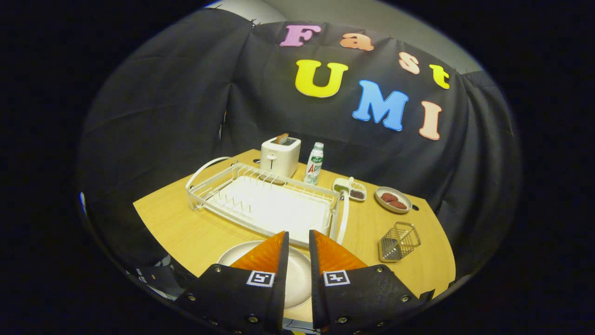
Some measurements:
Input: From the camera, how far is the spot at (x=312, y=202)? Measure in inches. Leave out the unit.
Output: 20.3
Input: From the camera, how far is the upright bottle at pixel (x=314, y=164)? Measure in inches. Leave out the unit.
Output: 23.3
Input: From the camera, how far is the white toaster at pixel (x=280, y=156)? Measure in inches. Leave out the unit.
Output: 21.5
Input: From the camera, how far is the table at pixel (x=176, y=223)? Measure in inches. Leave out the unit.
Output: 12.1
Input: From the camera, how far is the small round dish at pixel (x=393, y=199)? Measure in inches. Leave out the unit.
Output: 24.0
